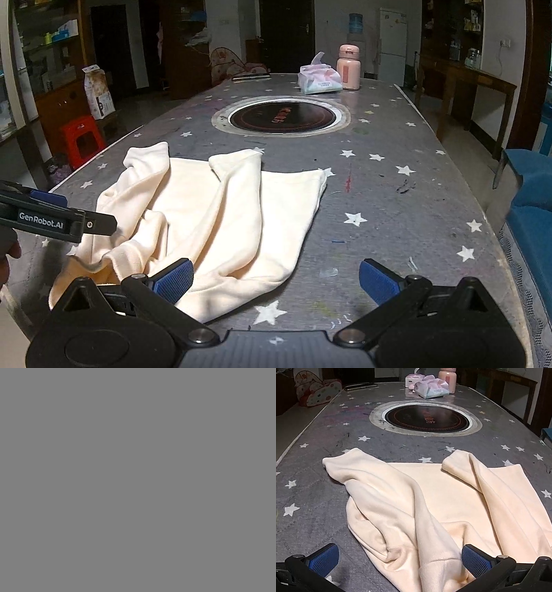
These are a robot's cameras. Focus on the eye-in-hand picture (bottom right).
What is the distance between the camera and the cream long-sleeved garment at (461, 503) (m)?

0.247 m

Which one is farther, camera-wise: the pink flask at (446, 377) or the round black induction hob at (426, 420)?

the pink flask

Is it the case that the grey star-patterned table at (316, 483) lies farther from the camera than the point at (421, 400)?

no

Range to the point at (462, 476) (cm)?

27.9 cm

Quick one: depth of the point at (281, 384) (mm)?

2677 mm

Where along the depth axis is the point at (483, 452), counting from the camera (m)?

0.374 m

